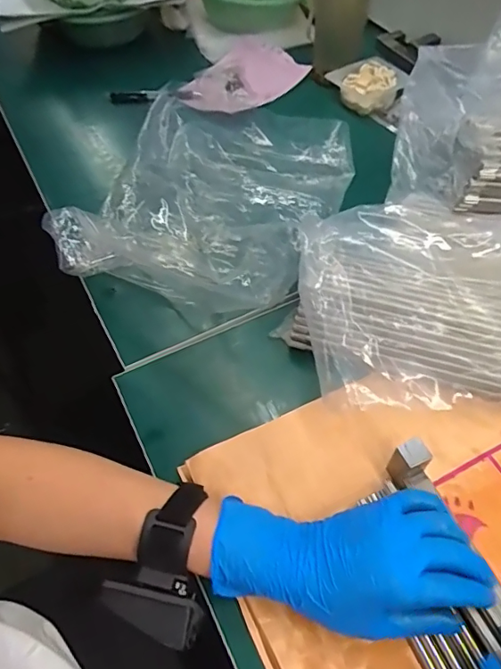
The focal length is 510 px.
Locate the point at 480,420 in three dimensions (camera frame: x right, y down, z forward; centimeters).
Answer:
(19.4, 7.3, 43.2)

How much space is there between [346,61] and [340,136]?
19.8 cm

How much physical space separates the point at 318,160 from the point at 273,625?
1.645ft

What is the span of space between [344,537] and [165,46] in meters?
0.840

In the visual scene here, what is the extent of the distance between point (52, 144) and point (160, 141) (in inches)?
7.70

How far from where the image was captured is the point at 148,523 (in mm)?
346

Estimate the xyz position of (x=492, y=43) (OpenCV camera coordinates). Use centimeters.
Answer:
(25.6, -30.8, 54.1)

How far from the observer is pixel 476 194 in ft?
1.551

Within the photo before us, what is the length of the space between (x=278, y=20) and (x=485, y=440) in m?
0.745

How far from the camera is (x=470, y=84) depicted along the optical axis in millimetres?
558

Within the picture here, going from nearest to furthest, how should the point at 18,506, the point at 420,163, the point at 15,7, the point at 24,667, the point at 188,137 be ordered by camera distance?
the point at 24,667 < the point at 18,506 < the point at 420,163 < the point at 188,137 < the point at 15,7

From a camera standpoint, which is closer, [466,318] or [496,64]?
[466,318]

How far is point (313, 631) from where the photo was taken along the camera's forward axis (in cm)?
35.1

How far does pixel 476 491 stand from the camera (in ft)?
1.327

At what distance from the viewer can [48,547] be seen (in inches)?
14.39

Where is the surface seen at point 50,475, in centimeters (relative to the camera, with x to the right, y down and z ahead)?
(-13.7, 9.7, 35.1)

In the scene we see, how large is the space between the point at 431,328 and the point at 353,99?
0.422 metres

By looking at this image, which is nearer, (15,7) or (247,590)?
(247,590)

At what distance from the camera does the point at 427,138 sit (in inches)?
20.83

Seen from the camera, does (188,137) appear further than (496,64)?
Yes

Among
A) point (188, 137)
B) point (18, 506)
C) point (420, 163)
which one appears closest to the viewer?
point (18, 506)

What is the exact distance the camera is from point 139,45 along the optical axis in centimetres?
84.7

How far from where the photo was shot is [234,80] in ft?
2.422
